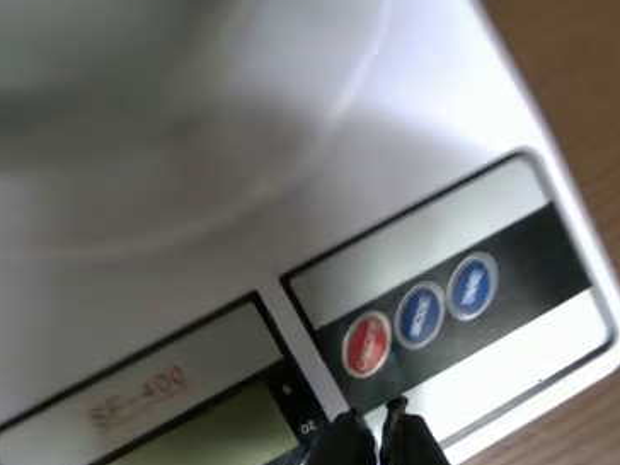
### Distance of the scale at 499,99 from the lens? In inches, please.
5.2 in.

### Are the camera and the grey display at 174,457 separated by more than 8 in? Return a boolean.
False

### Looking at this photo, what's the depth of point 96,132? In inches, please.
5.0 in.

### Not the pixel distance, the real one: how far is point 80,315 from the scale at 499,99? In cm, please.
10.9 cm.

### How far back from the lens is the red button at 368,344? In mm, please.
130 mm.

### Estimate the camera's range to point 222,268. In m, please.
0.130 m.

